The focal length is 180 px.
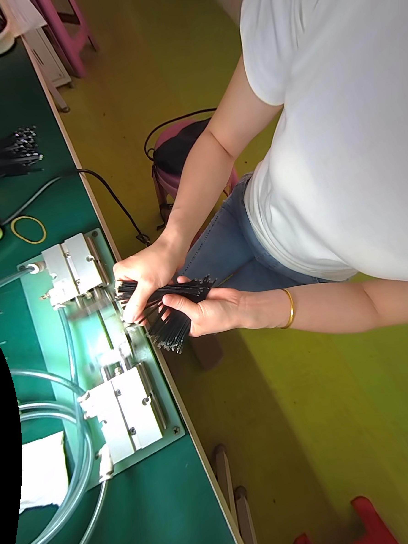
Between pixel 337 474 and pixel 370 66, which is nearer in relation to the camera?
pixel 370 66

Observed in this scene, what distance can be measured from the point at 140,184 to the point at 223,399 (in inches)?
52.12

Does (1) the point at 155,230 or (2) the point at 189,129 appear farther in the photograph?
(1) the point at 155,230

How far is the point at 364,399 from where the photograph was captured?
34.61 inches

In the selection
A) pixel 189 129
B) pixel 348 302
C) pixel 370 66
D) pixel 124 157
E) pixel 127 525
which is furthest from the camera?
pixel 124 157

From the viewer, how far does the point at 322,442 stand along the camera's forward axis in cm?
86.1

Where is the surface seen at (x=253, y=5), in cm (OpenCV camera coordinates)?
(4.5, -24.3, 16.6)

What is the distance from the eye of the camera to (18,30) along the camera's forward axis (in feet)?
1.148

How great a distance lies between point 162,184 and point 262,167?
1.484 ft

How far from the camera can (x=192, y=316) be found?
22.9 centimetres

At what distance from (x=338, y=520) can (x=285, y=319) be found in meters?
1.199

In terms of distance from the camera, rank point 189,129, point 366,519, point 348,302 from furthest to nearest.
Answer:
point 366,519 → point 189,129 → point 348,302

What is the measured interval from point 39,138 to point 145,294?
13.18 inches

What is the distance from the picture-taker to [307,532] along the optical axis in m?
0.765

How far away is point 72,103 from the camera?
1.270m

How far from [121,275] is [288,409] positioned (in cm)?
106.5

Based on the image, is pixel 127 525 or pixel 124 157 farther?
pixel 124 157

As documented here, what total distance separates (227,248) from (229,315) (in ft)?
0.893

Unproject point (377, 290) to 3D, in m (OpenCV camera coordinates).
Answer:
(0.243, 0.025, 0.254)

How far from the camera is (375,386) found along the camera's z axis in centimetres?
89.9

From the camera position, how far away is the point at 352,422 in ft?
2.830

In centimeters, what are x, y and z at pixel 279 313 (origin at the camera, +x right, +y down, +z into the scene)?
(10.2, 5.6, 24.5)

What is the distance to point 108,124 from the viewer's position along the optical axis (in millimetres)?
1188
